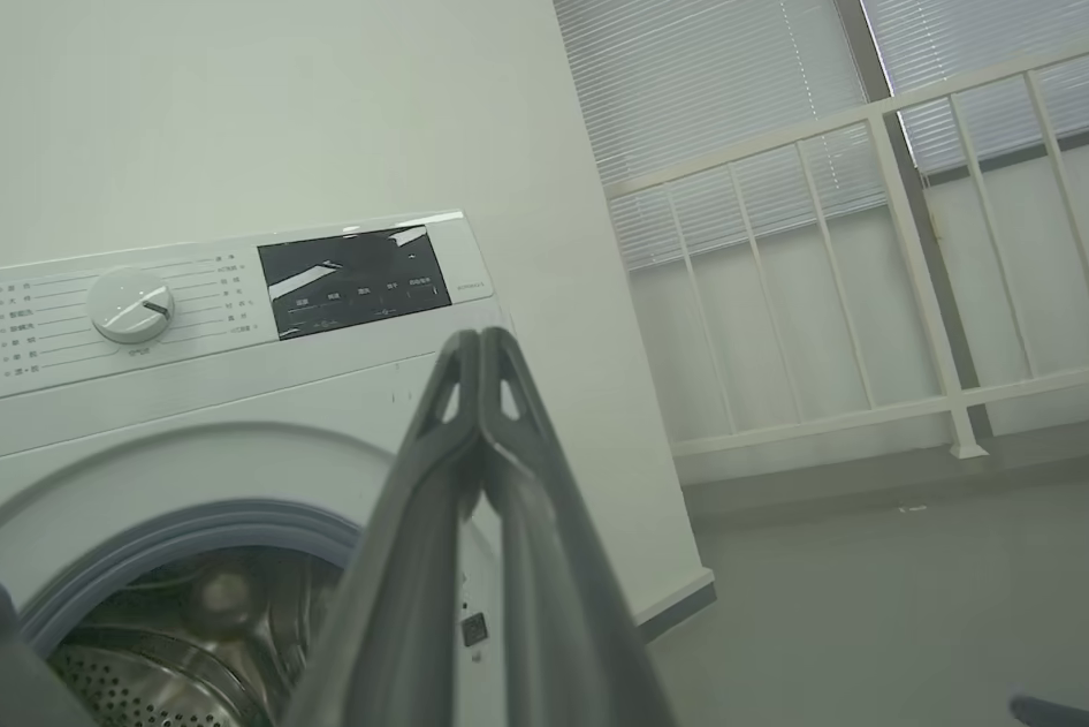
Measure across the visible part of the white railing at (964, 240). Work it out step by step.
Actual size ~ 95.5 cm
Edges: (919, 89), (1011, 396)
Size in the image = sqrt((1011 - 919)**2 + (396 - 89)**2) = 320 px
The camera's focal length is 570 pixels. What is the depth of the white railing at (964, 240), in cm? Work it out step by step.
Depth = focal length * actual size / size in the image = 570 * 95.5 / 320 = 170.1 cm
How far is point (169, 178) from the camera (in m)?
0.95
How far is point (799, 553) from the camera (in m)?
1.41
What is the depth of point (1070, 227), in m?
1.55
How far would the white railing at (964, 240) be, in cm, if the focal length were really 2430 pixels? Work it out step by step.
Depth = focal length * actual size / size in the image = 2430 * 95.5 / 320 = 725.2 cm
